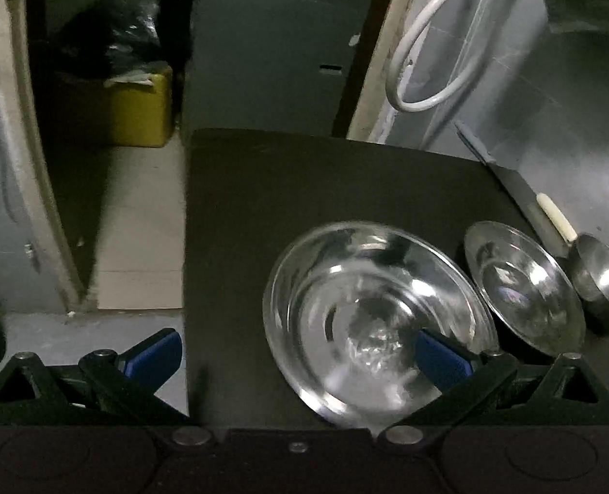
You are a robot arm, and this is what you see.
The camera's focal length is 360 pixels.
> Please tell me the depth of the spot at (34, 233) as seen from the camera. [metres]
Approximately 0.690 metres
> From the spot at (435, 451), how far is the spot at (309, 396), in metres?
Approximately 0.140 metres
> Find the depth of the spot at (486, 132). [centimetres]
Approximately 56.3 centimetres
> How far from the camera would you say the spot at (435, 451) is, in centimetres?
Approximately 5.4 centimetres
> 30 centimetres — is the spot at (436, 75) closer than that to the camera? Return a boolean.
False
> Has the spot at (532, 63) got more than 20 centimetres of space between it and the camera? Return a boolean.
True
